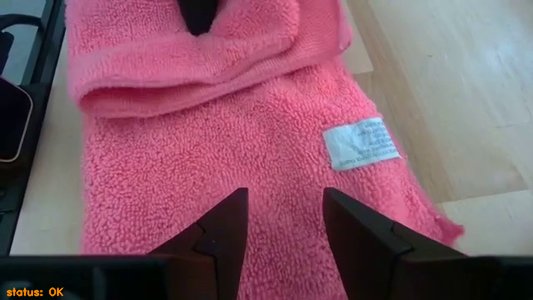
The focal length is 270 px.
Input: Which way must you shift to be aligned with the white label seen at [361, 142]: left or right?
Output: Right.
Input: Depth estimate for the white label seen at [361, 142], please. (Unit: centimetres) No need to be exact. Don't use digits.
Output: Twelve centimetres.
